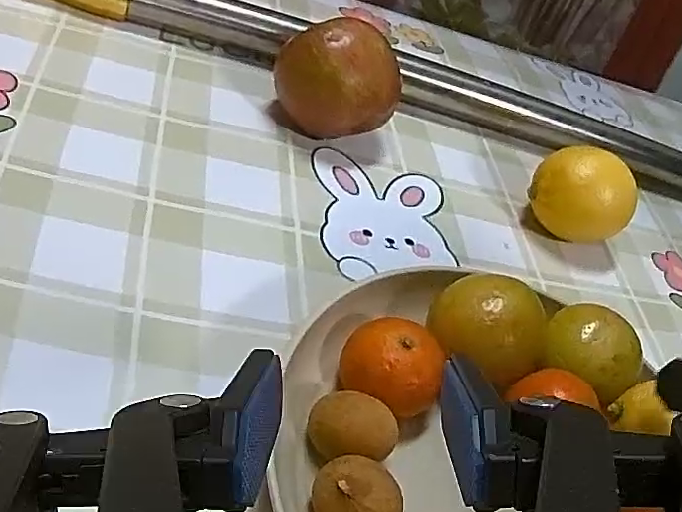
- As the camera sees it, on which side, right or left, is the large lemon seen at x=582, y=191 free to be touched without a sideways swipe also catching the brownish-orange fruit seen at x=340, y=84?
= right
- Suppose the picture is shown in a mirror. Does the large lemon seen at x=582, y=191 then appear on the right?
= no
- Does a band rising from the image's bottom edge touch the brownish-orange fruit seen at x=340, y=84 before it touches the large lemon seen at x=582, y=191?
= no
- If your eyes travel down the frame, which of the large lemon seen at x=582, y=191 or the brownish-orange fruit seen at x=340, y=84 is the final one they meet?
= the large lemon
